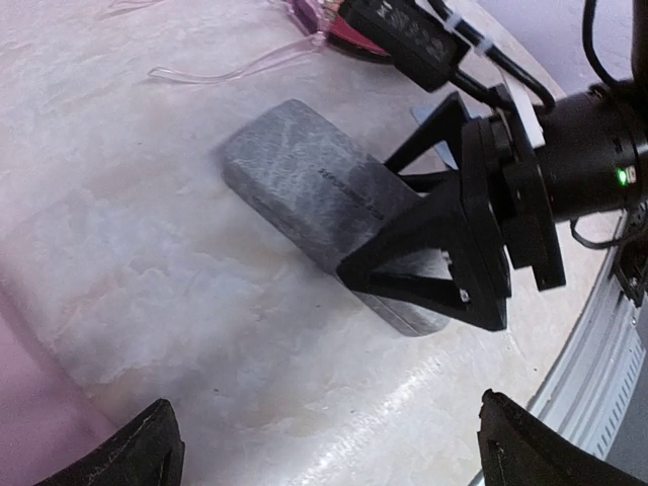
**how far away is the spot at pixel <231, 328> from the camera in this shot**
Approx. 7.3 in.

**Is it the spot at pixel <314, 96> or the spot at pixel <365, 322> that's farther from the camera?**
The spot at pixel <314, 96>.

**Can you see whether the spot at pixel <355, 16> or the spot at pixel <396, 162> is farther from the camera?**
The spot at pixel <396, 162>.

**Give the depth of the spot at pixel <33, 263> relative to the camera.**
Approx. 6.3 in.

**Can you tell how far the spot at pixel <252, 159> is from the camera?**
Approx. 7.6 in.

**Taking depth into account, what's the distance between the spot at pixel <231, 328> and the spot at pixel <314, 96>?**
Approx. 7.3 in.

